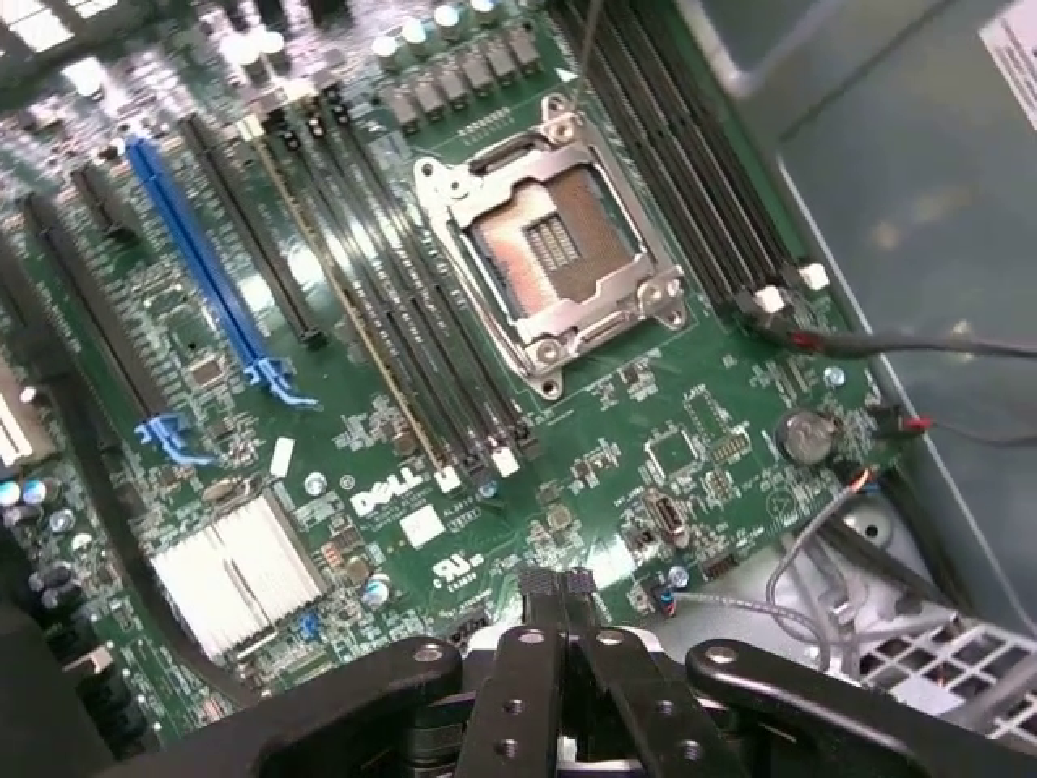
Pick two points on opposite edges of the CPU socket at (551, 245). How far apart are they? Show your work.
Physical size ≈ 8.4 cm
Edges: (494, 145), (606, 341)
Size in the image = √((606 - 494)² + (341 - 145)²) = 226 px
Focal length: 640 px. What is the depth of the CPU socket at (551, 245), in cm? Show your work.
Depth = focal length × physical size / size in the image = 640 × 8.4 / 226 = 23.8 cm
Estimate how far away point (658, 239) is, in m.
0.25
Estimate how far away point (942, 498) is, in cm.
25.9
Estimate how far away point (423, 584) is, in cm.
23.6
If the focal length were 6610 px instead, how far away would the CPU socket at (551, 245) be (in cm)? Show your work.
Depth = focal length × physical size / size in the image = 6610 × 8.4 / 226 = 245.7 cm
